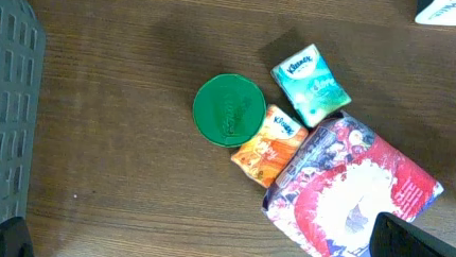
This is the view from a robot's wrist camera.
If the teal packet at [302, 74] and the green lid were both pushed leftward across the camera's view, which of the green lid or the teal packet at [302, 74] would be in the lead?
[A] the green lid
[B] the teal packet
A
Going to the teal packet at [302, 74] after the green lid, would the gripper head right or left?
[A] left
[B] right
B
